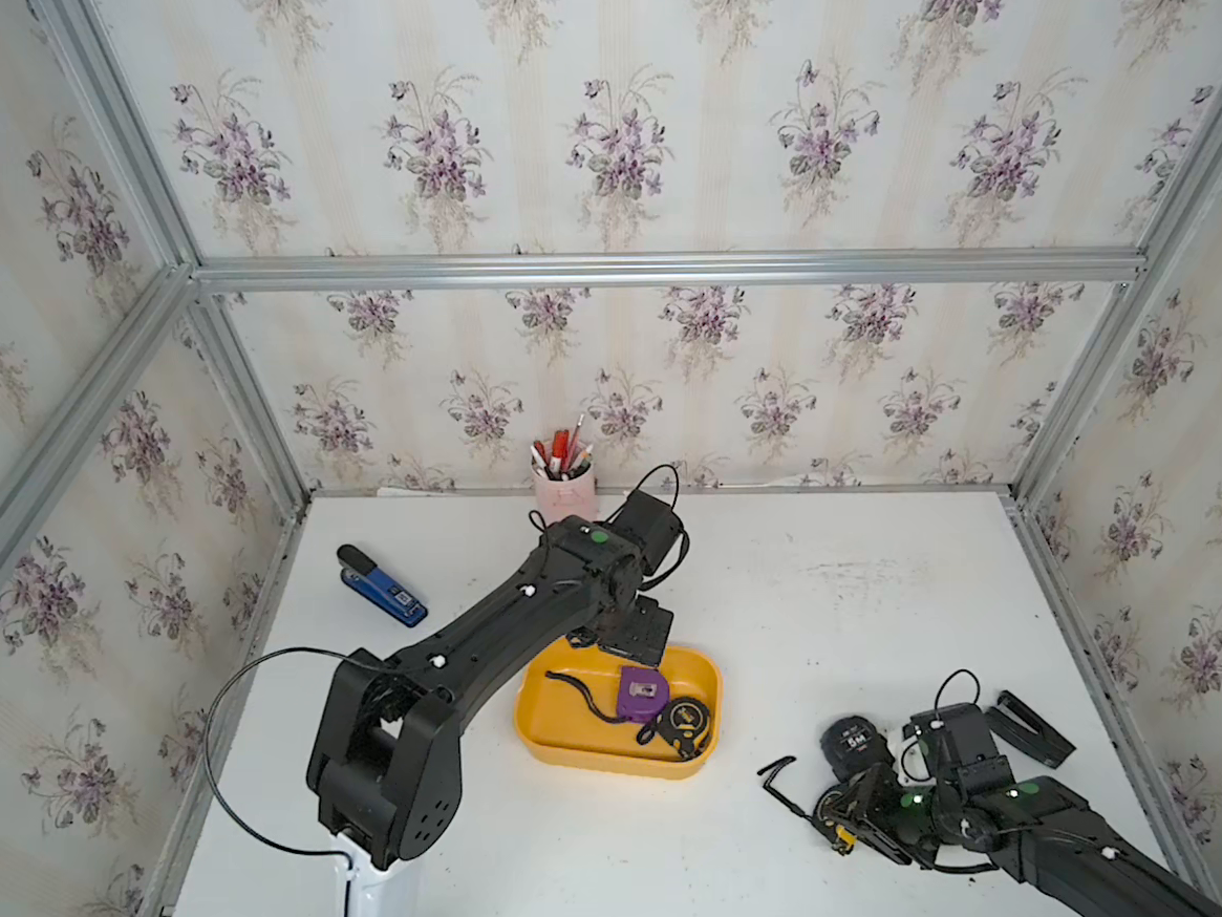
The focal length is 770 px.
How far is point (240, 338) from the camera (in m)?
1.042
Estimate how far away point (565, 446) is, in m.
1.142
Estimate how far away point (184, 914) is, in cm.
83.0
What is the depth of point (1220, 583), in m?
0.895
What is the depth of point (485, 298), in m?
1.026
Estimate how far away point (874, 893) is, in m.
0.839
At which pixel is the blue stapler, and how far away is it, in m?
(365, 578), 1.082 m
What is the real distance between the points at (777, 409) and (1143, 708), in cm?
64.9
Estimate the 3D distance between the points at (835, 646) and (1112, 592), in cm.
40.2
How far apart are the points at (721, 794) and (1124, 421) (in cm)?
74.7
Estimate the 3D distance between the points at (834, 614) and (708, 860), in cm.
39.8
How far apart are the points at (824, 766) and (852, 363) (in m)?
0.571
